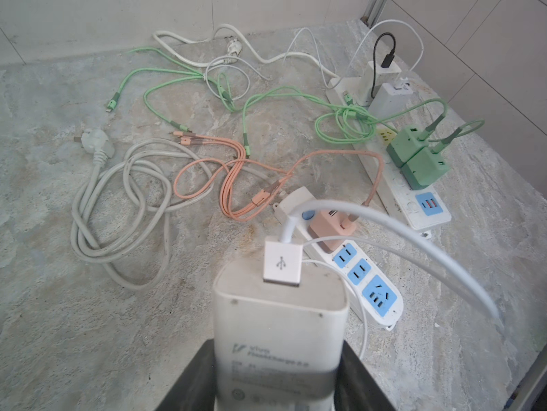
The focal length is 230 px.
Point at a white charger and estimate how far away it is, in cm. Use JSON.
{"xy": [279, 320], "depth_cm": 7.0}
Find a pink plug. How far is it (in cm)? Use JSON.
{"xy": [329, 227], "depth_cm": 26.6}
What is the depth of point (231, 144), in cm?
35.1
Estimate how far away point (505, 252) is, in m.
0.364
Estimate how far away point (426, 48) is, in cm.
56.8
